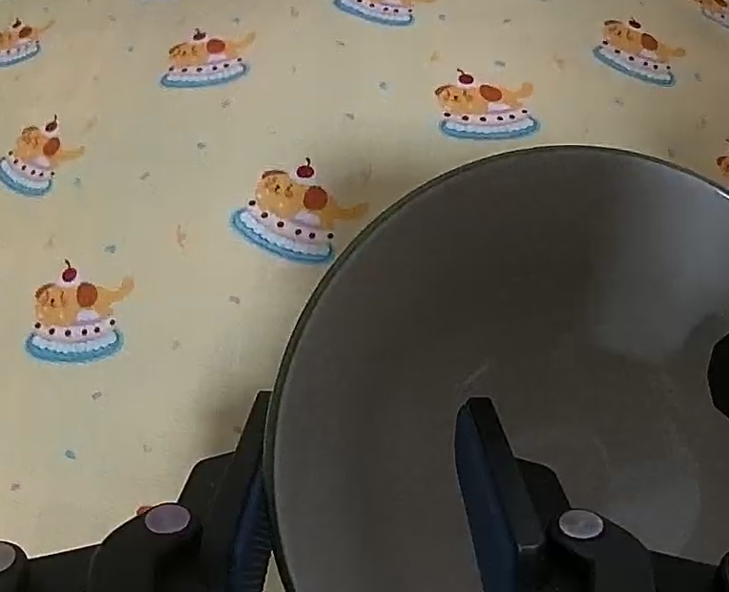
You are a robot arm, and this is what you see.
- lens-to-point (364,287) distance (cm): 11
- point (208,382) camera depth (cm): 17
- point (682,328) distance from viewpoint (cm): 13
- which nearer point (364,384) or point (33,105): point (364,384)
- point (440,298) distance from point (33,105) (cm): 21
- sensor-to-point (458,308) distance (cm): 13
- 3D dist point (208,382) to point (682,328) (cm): 13
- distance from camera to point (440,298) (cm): 12
